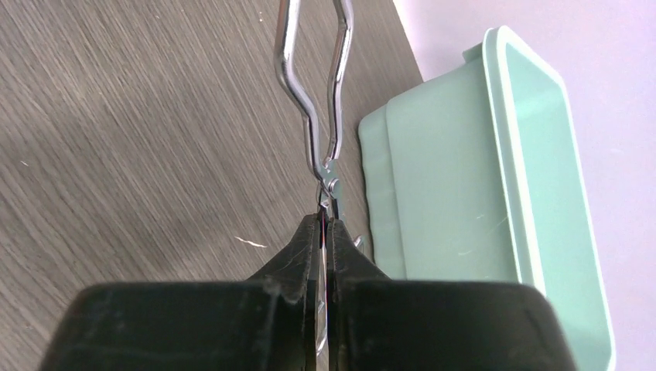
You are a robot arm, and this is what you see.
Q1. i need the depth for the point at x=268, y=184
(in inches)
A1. About 9.8 in

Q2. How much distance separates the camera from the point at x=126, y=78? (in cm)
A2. About 19.1 cm

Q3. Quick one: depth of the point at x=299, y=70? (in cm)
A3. About 28.8 cm

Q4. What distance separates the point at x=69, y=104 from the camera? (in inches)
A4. About 6.7 in

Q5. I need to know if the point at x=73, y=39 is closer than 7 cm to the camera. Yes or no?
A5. No

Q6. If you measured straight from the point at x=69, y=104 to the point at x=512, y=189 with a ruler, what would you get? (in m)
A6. About 0.253 m

